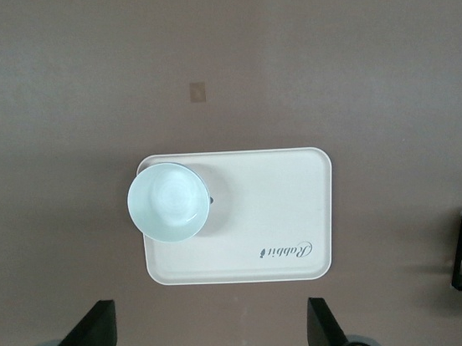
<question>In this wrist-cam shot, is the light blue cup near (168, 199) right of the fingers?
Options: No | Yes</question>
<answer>No</answer>
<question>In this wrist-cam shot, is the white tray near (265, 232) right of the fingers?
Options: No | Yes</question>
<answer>Yes</answer>
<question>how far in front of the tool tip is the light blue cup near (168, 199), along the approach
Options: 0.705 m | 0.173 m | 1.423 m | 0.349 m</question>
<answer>0.349 m</answer>
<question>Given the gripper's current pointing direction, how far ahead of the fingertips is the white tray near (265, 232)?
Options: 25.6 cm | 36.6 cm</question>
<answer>36.6 cm</answer>
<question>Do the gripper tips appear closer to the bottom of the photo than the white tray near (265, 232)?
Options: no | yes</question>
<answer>yes</answer>
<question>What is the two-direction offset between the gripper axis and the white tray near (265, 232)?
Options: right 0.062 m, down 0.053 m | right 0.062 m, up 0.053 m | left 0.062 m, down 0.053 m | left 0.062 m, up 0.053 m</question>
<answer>right 0.062 m, down 0.053 m</answer>
